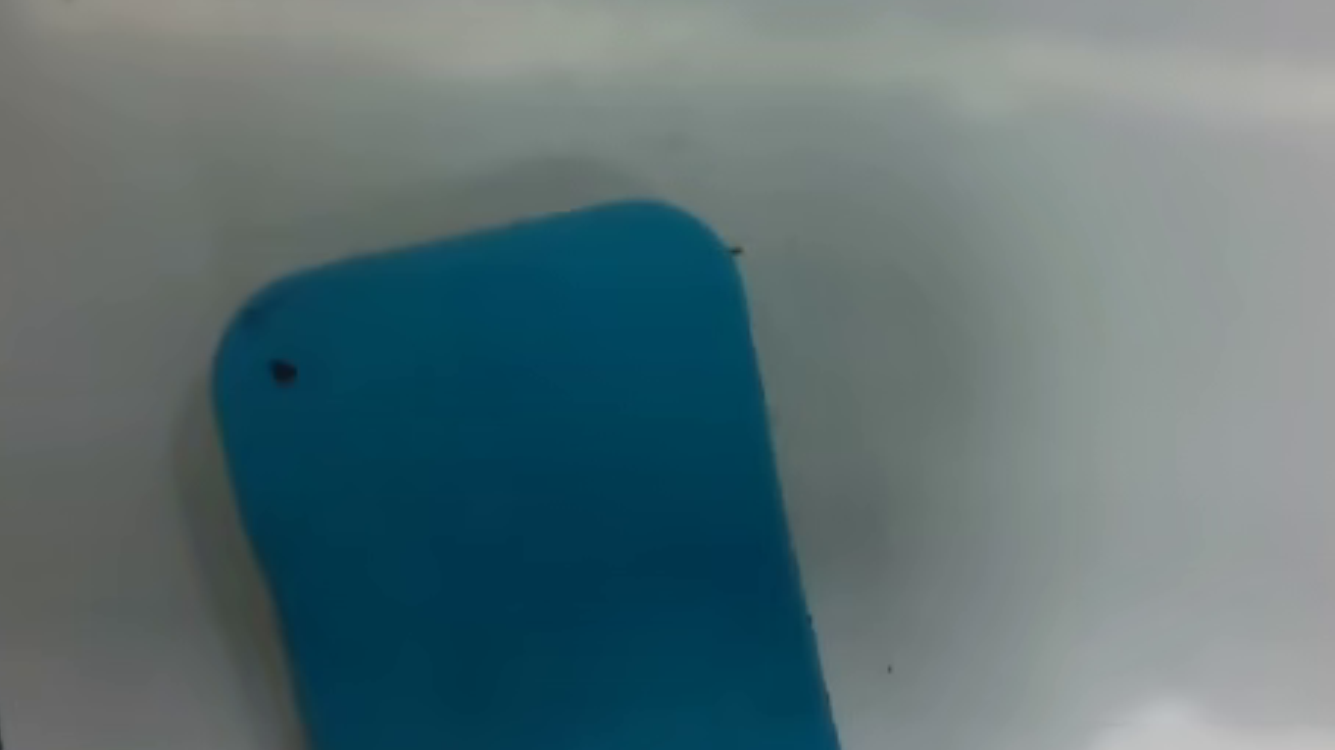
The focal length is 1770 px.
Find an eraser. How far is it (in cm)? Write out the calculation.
Position in the image: (551, 622)
Edges: (298, 702), (801, 593)
Apparent size = √((801 - 298)² + (702 - 593)²) = 515 px
Real size ≈ 5.0 cm
Depth = focal length · real size / apparent size = 1770 · 5.0 / 515 = 17.2 cm
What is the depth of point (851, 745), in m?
0.179
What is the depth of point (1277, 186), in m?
0.183
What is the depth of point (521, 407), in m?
0.172
